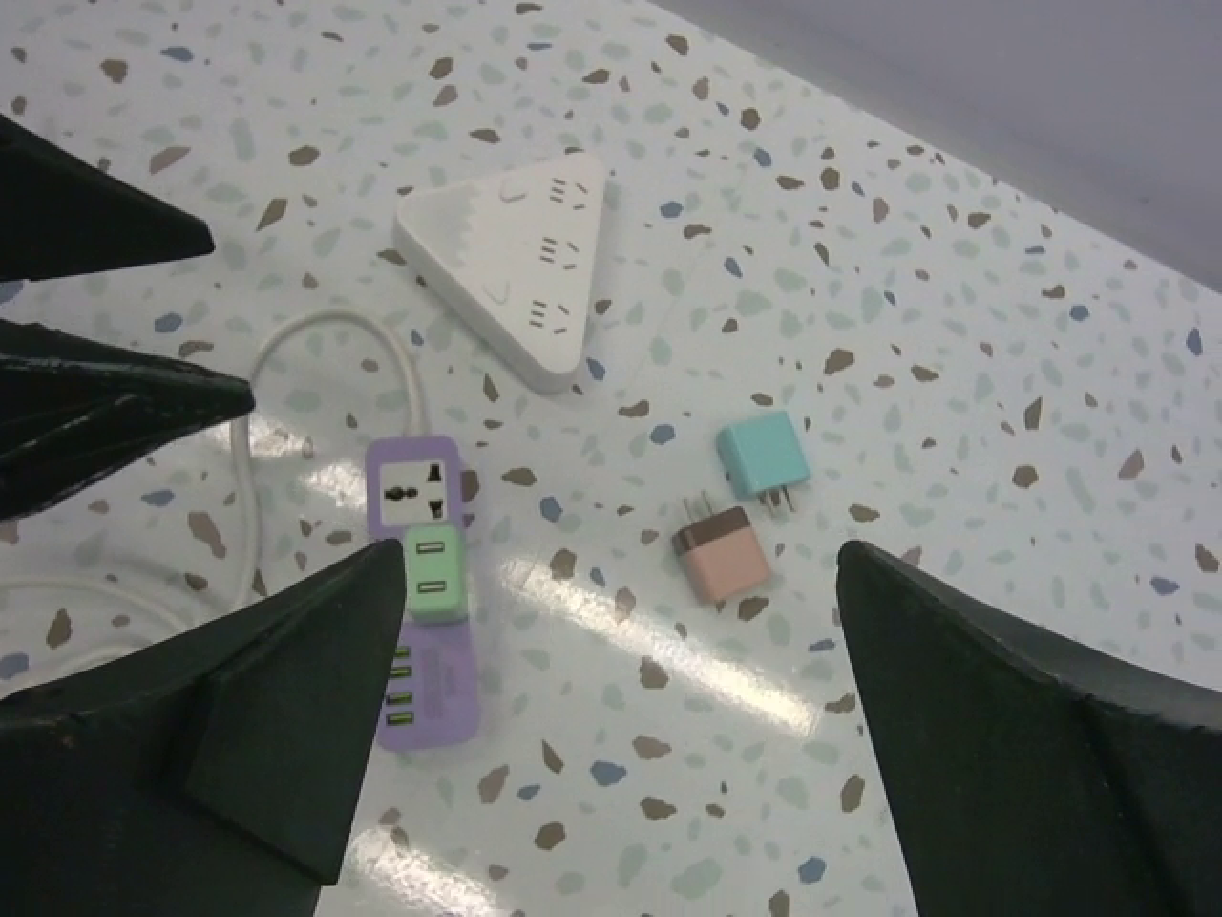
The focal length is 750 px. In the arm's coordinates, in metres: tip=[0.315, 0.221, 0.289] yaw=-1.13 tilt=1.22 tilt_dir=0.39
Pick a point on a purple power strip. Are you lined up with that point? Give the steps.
Purple power strip: at (430, 711)
Where the gripper would land if it went straight down: (560, 670)
Error right in the image ≈ -0.063 m
Error up in the image ≈ -0.022 m
Image right, in the arm's axes = (cos(yaw), sin(yaw)) = (cos(-1.13), sin(-1.13)) = (0.427, -0.904)
Image up, in the arm's axes = (-sin(yaw), cos(yaw)) = (0.904, 0.427)
Move = error right * image right + error up * image up = -0.063 * (0.427, -0.904) + (-0.022) * (0.904, 0.427) = (-0.047, 0.048) m
Goal = tip + move = (0.315, 0.221) + (-0.047, 0.048) = (0.268, 0.269) m
Length of the move = sqrt((-0.047)^2 + 0.048^2) = 0.067 m
Lined up (within 0.02 m)? 0.067 >= 0.02, so no
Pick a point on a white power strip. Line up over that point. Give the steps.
White power strip: at (503, 243)
Where the gripper would land if it went straight down: (560, 670)
Error right in the image ≈ -0.041 m
Error up in the image ≈ 0.232 m
Image right, in the arm's axes = (cos(yaw), sin(yaw)) = (cos(-1.13), sin(-1.13)) = (0.427, -0.904)
Image up, in the arm's axes = (-sin(yaw), cos(yaw)) = (0.904, 0.427)
Move = error right * image right + error up * image up = -0.041 * (0.427, -0.904) + 0.232 * (0.904, 0.427) = (0.192, 0.136) m
Goal = tip + move = (0.315, 0.221) + (0.192, 0.136) = (0.507, 0.357) m
Length of the move = sqrt(0.192^2 + 0.136^2) = 0.235 m
Lined up to begin with (within 0.02 m)? 0.235 >= 0.02, so no
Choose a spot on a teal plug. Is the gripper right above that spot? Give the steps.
Teal plug: at (760, 449)
Where the gripper would land if it went straight down: (560, 670)
Error right in the image ≈ 0.110 m
Error up in the image ≈ 0.121 m
Image right, in the arm's axes = (cos(yaw), sin(yaw)) = (cos(-1.13), sin(-1.13)) = (0.427, -0.904)
Image up, in the arm's axes = (-sin(yaw), cos(yaw)) = (0.904, 0.427)
Move = error right * image right + error up * image up = 0.110 * (0.427, -0.904) + 0.121 * (0.904, 0.427) = (0.156, -0.048) m
Goal = tip + move = (0.315, 0.221) + (0.156, -0.048) = (0.471, 0.173) m
Length of the move = sqrt(0.156^2 + (-0.048)^2) = 0.163 m
Lined up (within 0.02 m)? 0.163 >= 0.02, so no
